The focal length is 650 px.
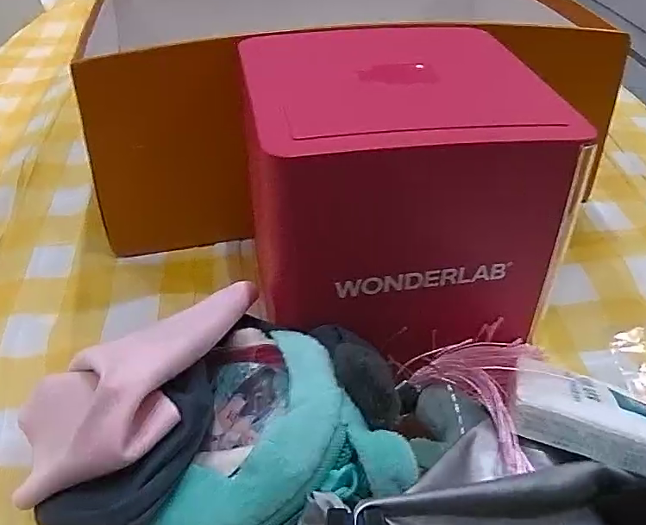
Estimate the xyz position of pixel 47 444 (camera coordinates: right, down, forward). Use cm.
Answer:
(-9.1, 5.6, 19.0)

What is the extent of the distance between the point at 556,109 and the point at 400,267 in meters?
0.085

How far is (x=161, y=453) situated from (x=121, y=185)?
18.2cm

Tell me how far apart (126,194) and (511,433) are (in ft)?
0.735

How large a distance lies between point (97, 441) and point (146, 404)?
0.061ft

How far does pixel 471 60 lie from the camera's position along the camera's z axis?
0.259 m

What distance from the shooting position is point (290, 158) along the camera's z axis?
196 millimetres

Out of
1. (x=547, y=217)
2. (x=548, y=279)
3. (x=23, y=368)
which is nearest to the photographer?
(x=547, y=217)

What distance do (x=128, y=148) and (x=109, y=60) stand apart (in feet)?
0.156

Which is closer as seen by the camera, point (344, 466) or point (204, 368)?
point (344, 466)

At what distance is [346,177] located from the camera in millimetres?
204

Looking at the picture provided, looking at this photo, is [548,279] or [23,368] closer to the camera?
[548,279]

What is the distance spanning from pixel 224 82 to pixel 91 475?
7.55 inches

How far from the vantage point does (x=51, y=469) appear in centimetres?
17.8

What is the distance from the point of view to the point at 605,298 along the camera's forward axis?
1.034ft

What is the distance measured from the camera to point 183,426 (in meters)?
0.180

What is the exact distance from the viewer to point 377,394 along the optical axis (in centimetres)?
19.3

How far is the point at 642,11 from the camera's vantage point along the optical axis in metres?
1.973

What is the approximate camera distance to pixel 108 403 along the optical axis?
6.64 inches

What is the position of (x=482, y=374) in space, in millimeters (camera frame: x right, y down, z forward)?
(61, 42, 237)

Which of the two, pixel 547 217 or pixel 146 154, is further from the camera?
pixel 146 154

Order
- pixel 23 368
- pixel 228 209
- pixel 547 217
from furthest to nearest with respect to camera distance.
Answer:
pixel 228 209 → pixel 23 368 → pixel 547 217

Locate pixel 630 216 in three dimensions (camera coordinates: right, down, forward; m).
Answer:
(0.192, -0.035, 0.376)
